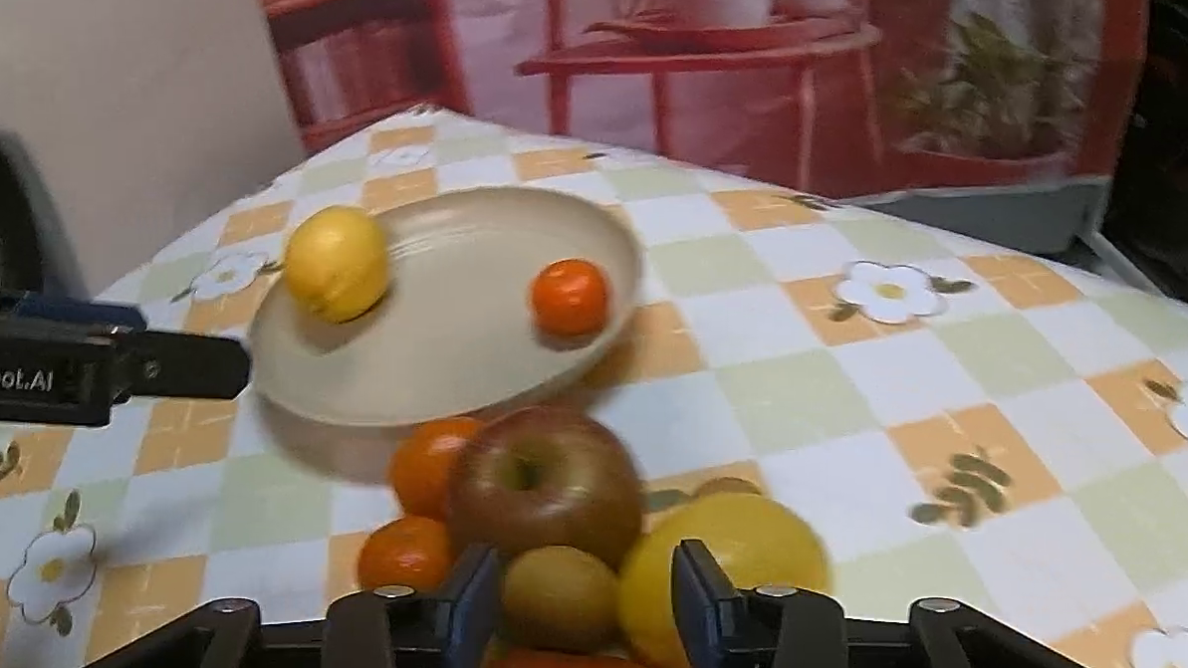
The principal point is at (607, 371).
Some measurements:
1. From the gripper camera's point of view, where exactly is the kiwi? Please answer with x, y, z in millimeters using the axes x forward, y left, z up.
[178, 6, -52]
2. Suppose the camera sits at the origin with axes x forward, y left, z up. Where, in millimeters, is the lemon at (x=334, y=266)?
[347, 122, 57]
